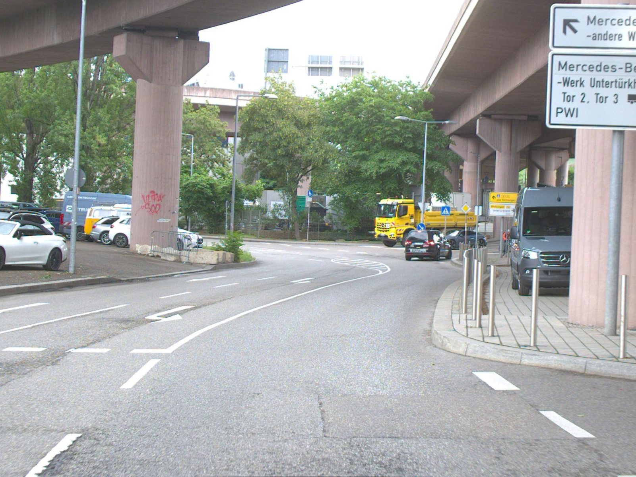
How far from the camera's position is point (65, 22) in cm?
6406

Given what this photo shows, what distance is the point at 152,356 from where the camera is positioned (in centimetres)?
1673

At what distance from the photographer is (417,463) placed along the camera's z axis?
9.03 meters

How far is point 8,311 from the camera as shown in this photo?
982 inches

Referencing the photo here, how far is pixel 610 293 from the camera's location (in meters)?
19.4

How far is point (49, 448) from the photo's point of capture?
31.1 feet

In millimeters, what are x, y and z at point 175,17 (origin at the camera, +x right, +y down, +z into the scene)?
(-5668, -8747, 54154)

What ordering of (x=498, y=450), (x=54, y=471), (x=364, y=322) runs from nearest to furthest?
1. (x=54, y=471)
2. (x=498, y=450)
3. (x=364, y=322)

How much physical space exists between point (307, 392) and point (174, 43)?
1798 inches

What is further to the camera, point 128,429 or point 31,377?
point 31,377

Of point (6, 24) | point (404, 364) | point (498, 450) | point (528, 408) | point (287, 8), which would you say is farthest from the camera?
point (6, 24)

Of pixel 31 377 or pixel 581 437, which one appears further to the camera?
pixel 31 377

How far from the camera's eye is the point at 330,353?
17.3 metres

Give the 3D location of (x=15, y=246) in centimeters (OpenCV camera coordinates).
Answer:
(-837, 22, 3760)

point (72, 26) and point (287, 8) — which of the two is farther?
point (72, 26)

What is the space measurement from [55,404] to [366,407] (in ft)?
8.91

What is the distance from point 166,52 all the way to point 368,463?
49395mm

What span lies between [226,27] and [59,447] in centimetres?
4926

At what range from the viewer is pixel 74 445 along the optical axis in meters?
9.49

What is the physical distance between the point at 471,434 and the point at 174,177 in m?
47.7

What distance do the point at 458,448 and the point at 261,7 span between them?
141 ft

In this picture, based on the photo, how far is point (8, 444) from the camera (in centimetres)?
959

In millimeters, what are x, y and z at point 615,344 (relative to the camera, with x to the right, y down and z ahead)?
(3748, 1319, 17210)
